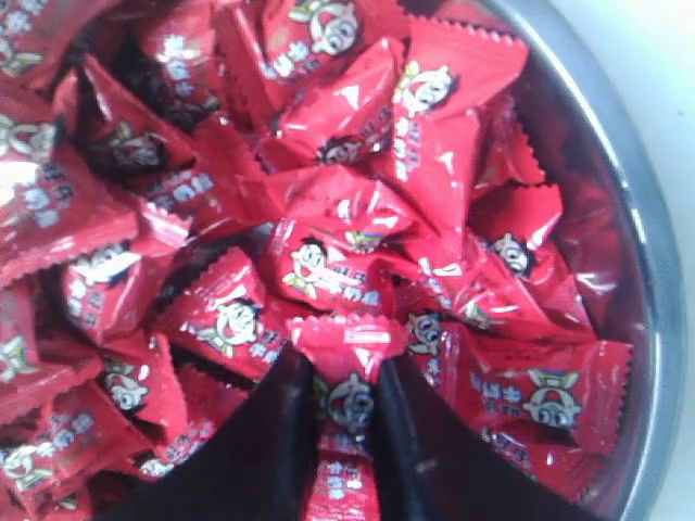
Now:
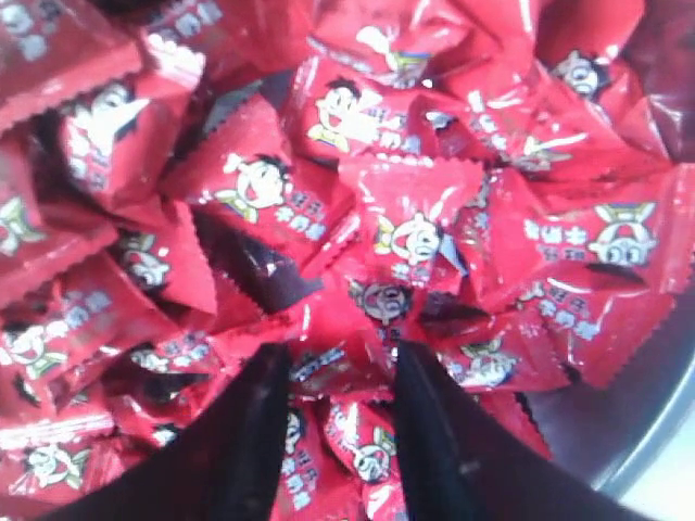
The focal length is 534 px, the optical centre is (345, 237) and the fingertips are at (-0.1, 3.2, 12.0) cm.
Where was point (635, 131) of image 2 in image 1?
[563, 304]
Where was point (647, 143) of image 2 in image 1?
[574, 316]
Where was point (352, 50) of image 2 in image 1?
[318, 227]
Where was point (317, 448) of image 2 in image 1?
out of view
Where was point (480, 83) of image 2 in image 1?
[428, 253]
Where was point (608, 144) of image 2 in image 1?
[534, 318]
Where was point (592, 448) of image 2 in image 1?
out of view
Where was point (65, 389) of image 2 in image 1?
[49, 499]
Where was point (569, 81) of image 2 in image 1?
[504, 258]
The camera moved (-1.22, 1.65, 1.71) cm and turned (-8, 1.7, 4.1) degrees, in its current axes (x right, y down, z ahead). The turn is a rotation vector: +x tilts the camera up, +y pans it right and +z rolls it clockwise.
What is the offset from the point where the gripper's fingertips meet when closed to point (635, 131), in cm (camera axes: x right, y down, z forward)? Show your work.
In image 1: (563, 304)
Lens distortion: small
With the camera's turn undone = (563, 304) rotated by (8, -1.7, -4.1) degrees = (545, 214)
Parallax in x = 545 - 635 = -90 px
Pixels from centre = 545 - 345 = 200 px
Depth = (focal length * move right - pixels from centre * move ahead) / parallax = (534 * (-1.22) - 200 * 1.71) / (-90) = (-651.48 - 342) / (-90) = -993.48 / (-90) = 11.0 cm
Right of the camera = (x - centre x) * depth / focal length = (635 - 345) * 11.0 / 534 = 6.0 cm
Down from the camera = (y - centre y) * depth / focal length = (131 - 237) * 11.0 / 534 = -2.2 cm
From the fingertips = (right, down, depth) - fingertips = (6.0, -2.2, 11.0) - (-0.1, 3.2, 12.0) = (6.1, -5.4, -1.0) cm
If I closed now, would that point be between the fingertips? no
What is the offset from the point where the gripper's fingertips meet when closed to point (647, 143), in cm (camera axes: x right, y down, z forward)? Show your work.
In image 1: (574, 316)
Lens distortion: small
With the camera's turn undone = (574, 316) rotated by (8, -1.7, -4.1) degrees = (556, 225)
Parallax in x = 556 - 647 = -91 px
Pixels from centre = 556 - 345 = 211 px
Depth = (focal length * move right - pixels from centre * move ahead) / parallax = (534 * (-1.22) - 211 * 1.71) / (-91) = (-651.48 - 360.81) / (-91) = -1012.29 / (-91) = 11.1 cm
Right of the camera = (x - centre x) * depth / focal length = (647 - 345) * 11.1 / 534 = 6.3 cm
Down from the camera = (y - centre y) * depth / focal length = (143 - 237) * 11.1 / 534 = -2.0 cm
From the fingertips = (right, down, depth) - fingertips = (6.3, -2.0, 11.1) - (-0.1, 3.2, 12.0) = (6.4, -5.2, -0.9) cm
If I closed now, would that point be between the fingertips? no
